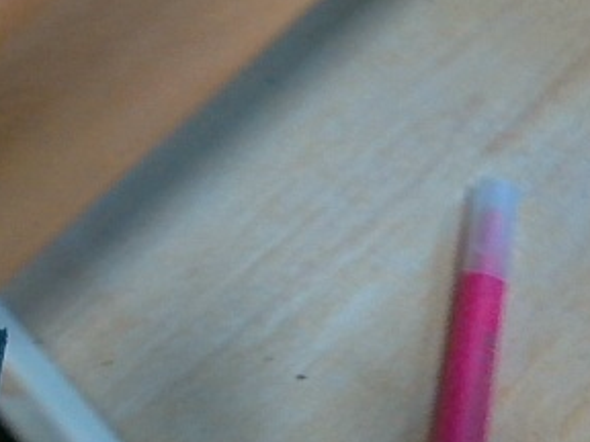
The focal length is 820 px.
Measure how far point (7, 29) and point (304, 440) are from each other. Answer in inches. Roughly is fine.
7 inches

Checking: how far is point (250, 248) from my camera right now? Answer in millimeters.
275 millimeters

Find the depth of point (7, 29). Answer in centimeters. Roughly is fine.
10 centimeters

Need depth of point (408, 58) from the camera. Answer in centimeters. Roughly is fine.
30 centimeters

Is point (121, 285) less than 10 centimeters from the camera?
no

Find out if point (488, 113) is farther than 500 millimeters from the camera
no

